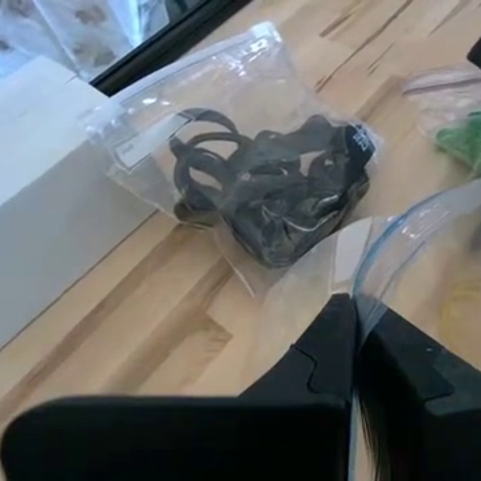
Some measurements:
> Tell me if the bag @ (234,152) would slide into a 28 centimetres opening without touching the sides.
Yes.
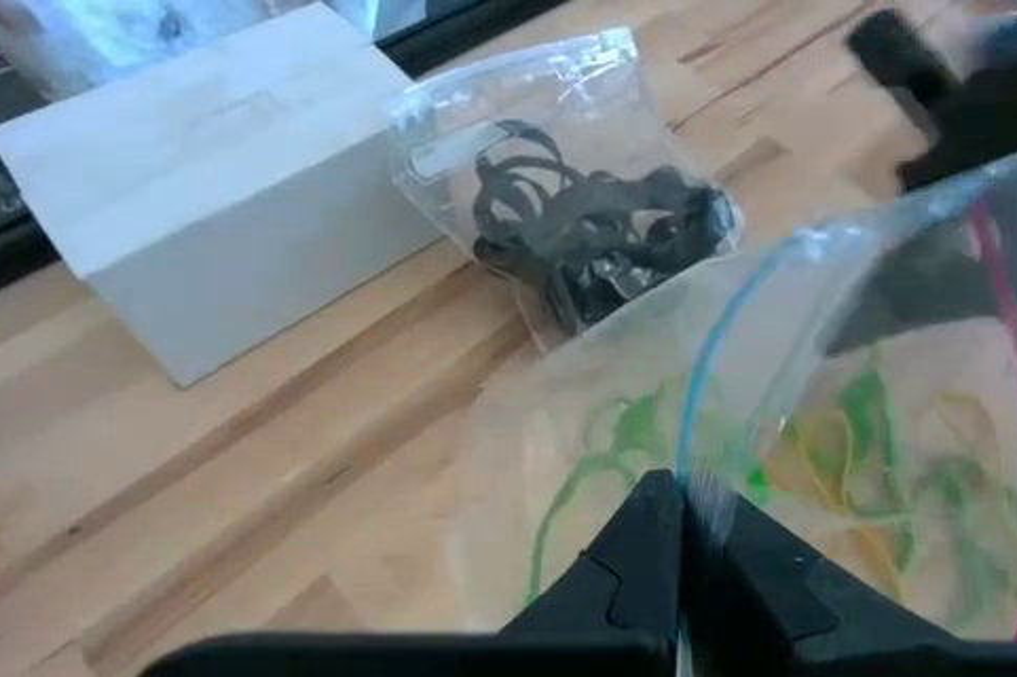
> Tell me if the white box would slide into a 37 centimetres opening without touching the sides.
Yes.
